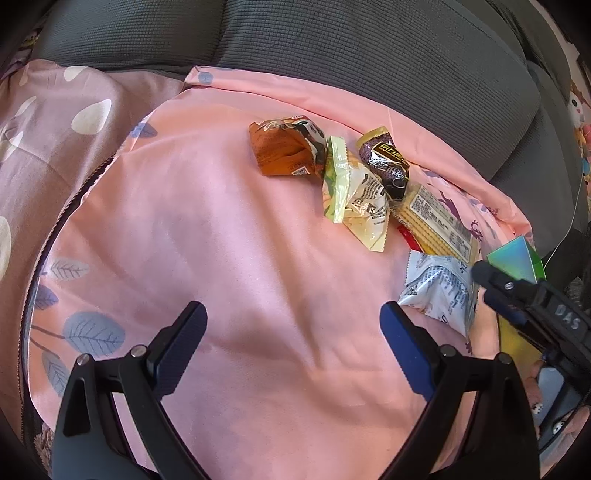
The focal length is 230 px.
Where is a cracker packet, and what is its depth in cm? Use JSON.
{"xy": [354, 195], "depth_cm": 16.9}
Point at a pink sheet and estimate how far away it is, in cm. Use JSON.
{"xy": [294, 385], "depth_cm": 11.6}
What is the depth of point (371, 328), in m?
0.15
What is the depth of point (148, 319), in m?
0.10
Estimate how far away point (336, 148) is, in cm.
16.9
